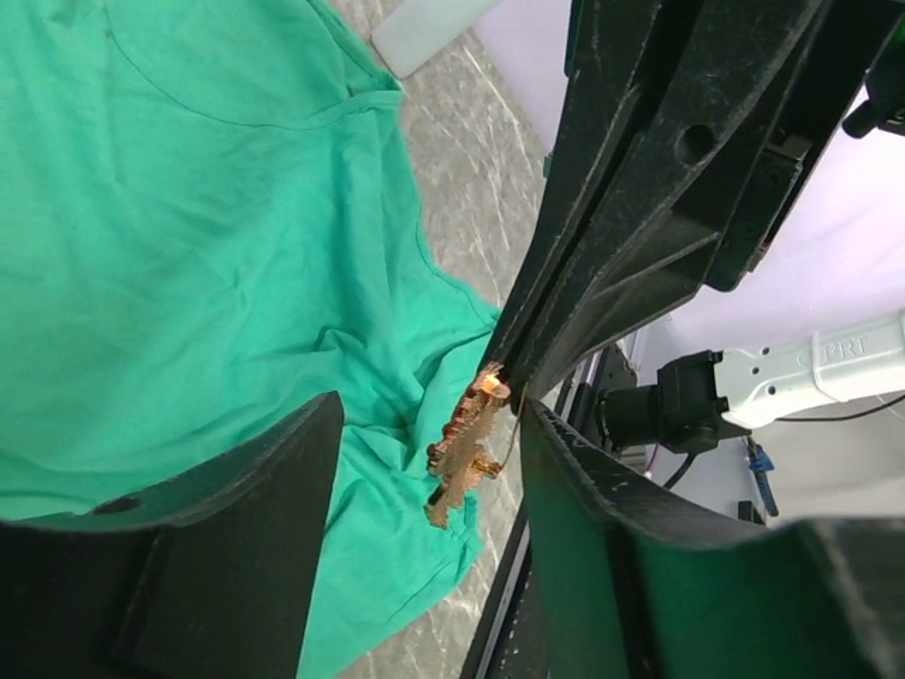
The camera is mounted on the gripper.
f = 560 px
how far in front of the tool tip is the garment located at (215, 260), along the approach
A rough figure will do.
Still 0.16 m.
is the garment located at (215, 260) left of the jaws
Yes
